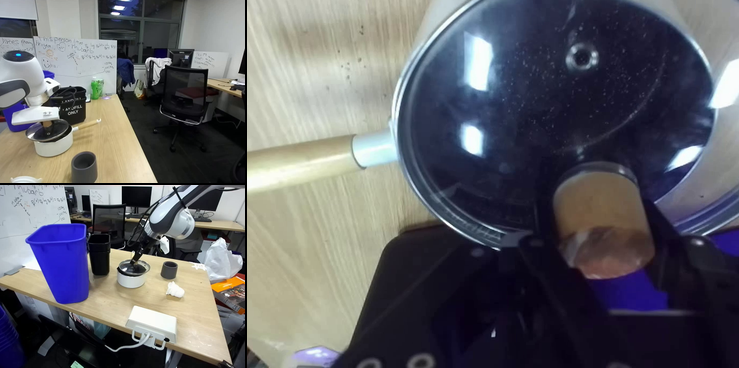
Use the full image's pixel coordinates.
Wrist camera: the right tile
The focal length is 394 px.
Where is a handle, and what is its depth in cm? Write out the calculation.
Position in the image: (272, 167)
Opposite edges: (283, 146), (290, 186)
Size in pixels = sqrt((290 - 283)^2 + (186 - 146)^2) = 41 px
Real size ≈ 2.5 cm
Distance from the camera = focal length * real size / size in pixels = 394 * 2.5 / 41 = 24.0 cm
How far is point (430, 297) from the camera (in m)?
0.097
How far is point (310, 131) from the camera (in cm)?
32.9
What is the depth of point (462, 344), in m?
0.106
